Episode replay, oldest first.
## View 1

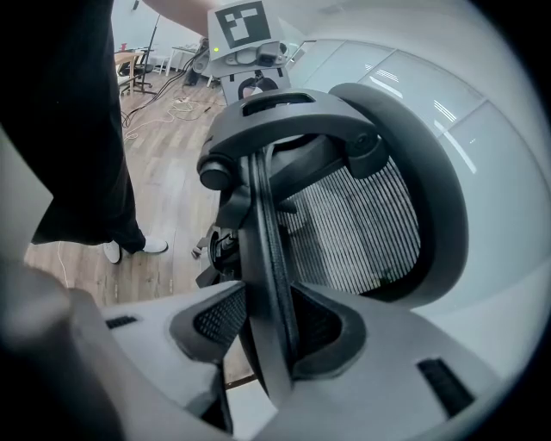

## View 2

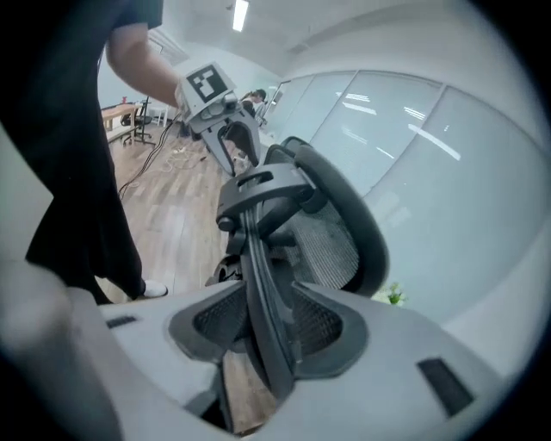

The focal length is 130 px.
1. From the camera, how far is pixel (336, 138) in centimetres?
Roughly 119.5 cm from the viewpoint.
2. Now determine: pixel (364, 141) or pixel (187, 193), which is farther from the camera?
Pixel (187, 193) sits farther back.
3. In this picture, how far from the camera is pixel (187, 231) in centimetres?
Approximately 118.1 cm.
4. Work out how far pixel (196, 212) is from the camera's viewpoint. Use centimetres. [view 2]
I'd estimate 139.9 cm.
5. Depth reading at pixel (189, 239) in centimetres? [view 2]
Roughly 114.4 cm from the viewpoint.
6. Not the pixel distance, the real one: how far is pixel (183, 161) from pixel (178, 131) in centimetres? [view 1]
Somewhere around 57.9 cm.
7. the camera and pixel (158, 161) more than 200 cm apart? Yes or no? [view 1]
No.
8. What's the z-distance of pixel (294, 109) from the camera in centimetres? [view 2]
Roughly 200.2 cm.
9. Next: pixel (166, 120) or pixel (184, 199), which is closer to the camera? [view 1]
Pixel (184, 199), by the look of it.
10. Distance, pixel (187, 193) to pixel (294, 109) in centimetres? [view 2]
Somewhere around 235.0 cm.
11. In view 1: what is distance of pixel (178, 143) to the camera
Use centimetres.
The depth is 119.0 cm.
